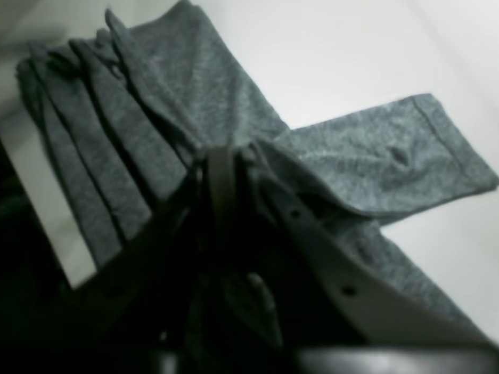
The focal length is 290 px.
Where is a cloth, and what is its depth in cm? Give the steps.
Pixel: (141, 95)
Endpoints: (31, 114), (485, 191)
Size in the image = sqrt((485 - 31)**2 + (191 - 114)**2) = 460 px
Real size ~ 37.9 cm
Distance = focal length * real size / size in the image = 290 * 37.9 / 460 = 23.9 cm
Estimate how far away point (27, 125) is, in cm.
23.9
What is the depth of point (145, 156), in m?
0.214
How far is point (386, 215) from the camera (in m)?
0.218
